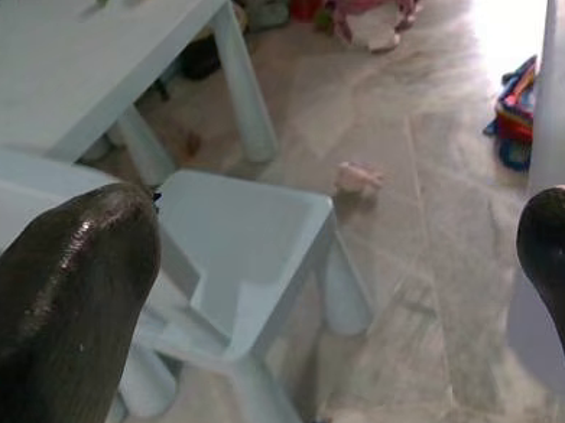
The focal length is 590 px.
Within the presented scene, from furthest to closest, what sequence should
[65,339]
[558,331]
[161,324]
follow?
[161,324] → [558,331] → [65,339]

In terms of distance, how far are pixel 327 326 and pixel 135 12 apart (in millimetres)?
646

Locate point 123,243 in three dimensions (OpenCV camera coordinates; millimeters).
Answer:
(-23, 5, 88)

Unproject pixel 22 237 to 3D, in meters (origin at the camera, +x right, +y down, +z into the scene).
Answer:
(-0.034, 0.003, 0.079)

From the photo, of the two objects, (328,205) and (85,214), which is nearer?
(85,214)

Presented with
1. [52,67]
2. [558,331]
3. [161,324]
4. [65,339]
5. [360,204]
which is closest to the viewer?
[65,339]

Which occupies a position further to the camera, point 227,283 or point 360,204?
point 360,204

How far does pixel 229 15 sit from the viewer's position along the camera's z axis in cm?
112.3

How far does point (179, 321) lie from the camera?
664 millimetres

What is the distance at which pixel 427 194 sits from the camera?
3.906 feet

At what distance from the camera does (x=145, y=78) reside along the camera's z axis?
0.90 meters

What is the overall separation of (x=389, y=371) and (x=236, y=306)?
0.33 metres

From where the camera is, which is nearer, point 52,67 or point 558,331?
point 558,331

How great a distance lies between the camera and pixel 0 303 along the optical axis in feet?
0.22

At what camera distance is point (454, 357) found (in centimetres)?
93.7

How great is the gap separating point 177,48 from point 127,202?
924 millimetres

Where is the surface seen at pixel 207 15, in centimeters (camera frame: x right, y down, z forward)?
(-13.3, -35.0, 103.4)

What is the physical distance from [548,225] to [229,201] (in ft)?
2.60

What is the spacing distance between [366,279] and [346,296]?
13.4 centimetres

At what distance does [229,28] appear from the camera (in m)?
1.14

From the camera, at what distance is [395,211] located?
3.849 ft

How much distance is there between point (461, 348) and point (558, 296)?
2.994 ft

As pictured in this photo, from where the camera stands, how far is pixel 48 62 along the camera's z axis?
0.95 metres
